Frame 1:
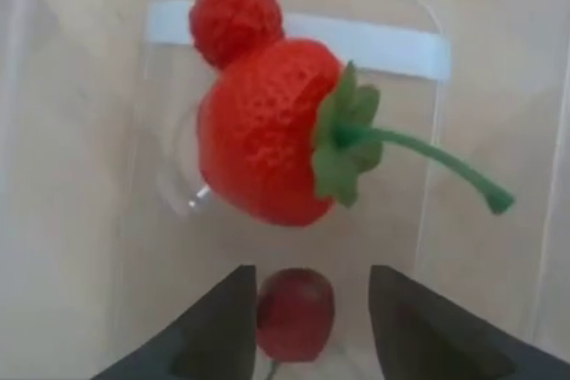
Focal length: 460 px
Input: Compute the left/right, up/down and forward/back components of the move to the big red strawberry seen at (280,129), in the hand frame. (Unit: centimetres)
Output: 1.0 centimetres to the left, 3.7 centimetres up and 0.4 centimetres back.
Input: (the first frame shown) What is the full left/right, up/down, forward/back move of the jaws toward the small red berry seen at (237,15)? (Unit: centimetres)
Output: The fingertips need to go 1.9 centimetres to the left, 5.9 centimetres up and 1.7 centimetres forward.
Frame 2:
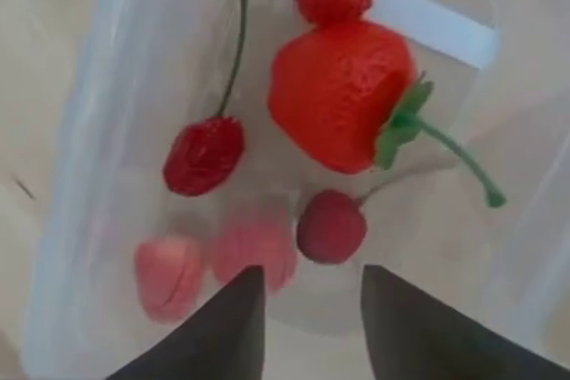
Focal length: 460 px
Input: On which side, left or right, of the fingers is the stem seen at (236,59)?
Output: Left, I think.
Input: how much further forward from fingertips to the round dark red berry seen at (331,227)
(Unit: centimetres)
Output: 4.2 centimetres in the pointing direction.
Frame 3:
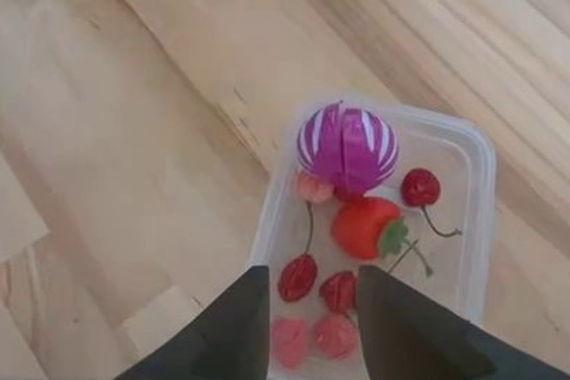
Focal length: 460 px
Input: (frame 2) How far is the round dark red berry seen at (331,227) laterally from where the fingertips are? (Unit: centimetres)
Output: 0.7 centimetres to the right, more or less.
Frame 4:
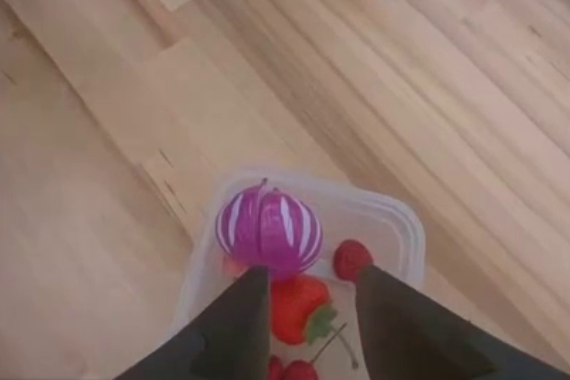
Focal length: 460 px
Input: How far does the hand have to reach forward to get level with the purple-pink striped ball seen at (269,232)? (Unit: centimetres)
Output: The purple-pink striped ball seen at (269,232): 11.0 centimetres.
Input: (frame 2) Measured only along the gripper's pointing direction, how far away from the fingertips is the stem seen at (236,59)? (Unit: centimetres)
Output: Roughly 5.9 centimetres.
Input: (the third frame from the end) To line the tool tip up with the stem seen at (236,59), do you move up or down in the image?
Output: Move up in the image.
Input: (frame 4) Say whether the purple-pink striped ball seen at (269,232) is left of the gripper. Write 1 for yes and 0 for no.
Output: 1
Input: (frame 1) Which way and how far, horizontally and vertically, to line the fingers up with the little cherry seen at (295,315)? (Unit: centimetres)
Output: Jog 0.6 centimetres to the left and 1.1 centimetres down.
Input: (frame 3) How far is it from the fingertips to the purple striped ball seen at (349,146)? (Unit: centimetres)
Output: approx 14.1 centimetres
